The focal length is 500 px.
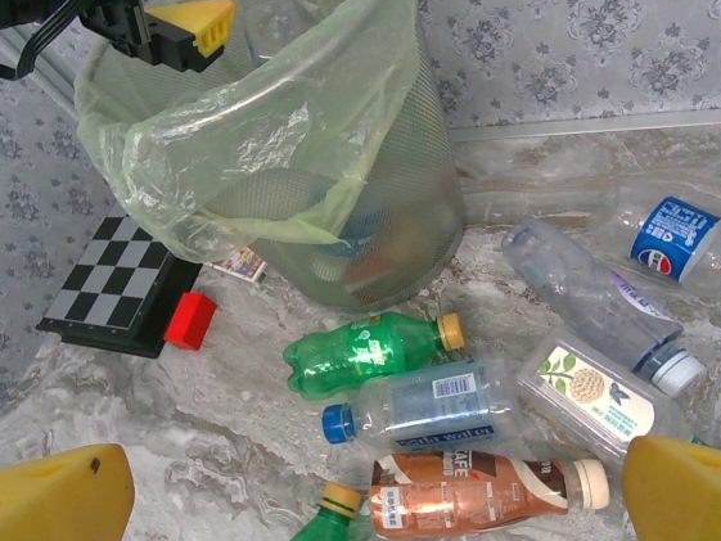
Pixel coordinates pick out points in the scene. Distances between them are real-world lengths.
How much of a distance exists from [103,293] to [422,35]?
1.618 ft

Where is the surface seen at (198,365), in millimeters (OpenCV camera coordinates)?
(-180, 106, 562)

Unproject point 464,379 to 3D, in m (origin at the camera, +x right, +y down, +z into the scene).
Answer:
(0.079, 0.083, 0.380)

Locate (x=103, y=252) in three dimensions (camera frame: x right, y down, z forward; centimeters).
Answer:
(-34.2, -2.4, 67.3)

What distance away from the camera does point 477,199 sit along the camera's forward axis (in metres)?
0.540

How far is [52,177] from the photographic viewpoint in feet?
2.457

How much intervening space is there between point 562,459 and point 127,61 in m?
0.466

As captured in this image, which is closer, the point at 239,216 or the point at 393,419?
the point at 239,216

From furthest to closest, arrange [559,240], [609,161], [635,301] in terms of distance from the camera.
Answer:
[609,161], [559,240], [635,301]

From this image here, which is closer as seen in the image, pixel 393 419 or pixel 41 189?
pixel 393 419

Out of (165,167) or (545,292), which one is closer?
(165,167)

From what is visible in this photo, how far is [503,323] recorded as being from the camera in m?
0.454

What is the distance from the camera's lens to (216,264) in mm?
616

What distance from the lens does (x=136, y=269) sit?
2.056 feet

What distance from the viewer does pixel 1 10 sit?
24.6 cm

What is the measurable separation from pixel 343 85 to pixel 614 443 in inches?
11.17

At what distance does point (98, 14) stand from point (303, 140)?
152 mm

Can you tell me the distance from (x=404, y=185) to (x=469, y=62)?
9.61 inches

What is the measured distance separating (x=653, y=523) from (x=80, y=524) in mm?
95

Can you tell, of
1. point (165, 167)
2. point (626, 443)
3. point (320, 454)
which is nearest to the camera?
point (165, 167)

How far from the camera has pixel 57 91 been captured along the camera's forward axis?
74.0cm

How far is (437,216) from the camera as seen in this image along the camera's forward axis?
1.492ft

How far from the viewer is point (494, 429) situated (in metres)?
0.372
